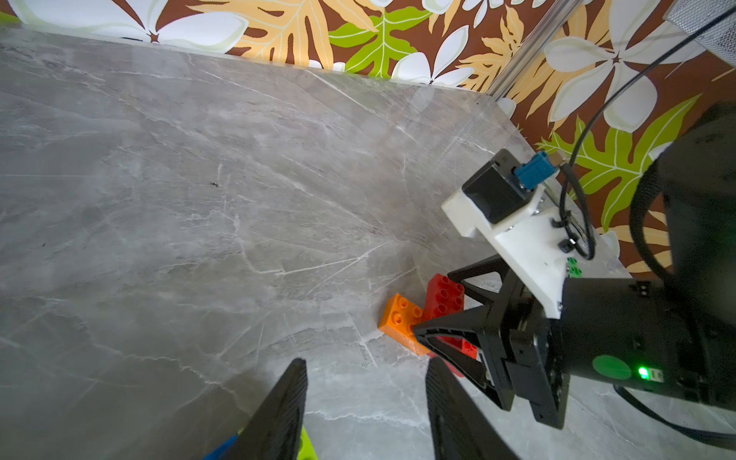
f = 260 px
Is the orange brick at pixel column 402, row 315 still farther away than 20 cm along the line the tool tip is pointing? (yes/no)
Answer:
No.
Is the orange brick at pixel column 402, row 315 sitting left or right of the fingertips?
Answer:
Right.
